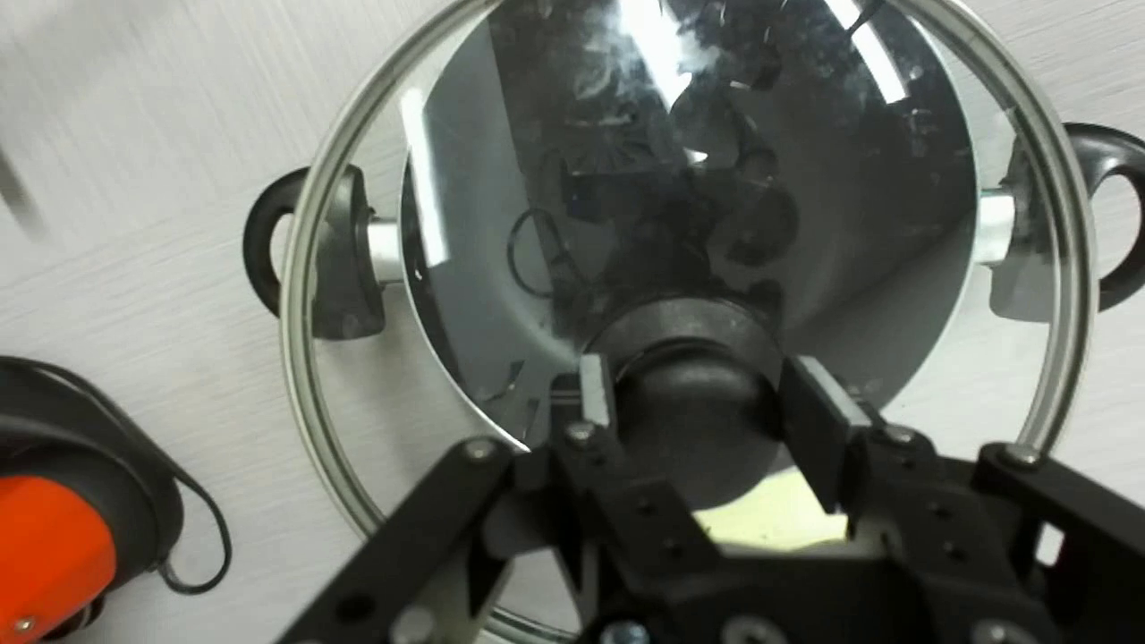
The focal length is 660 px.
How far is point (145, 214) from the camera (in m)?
0.428
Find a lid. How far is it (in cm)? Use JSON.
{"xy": [626, 175], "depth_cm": 23.1}
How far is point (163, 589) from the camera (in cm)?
53.4
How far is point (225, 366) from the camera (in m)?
0.459
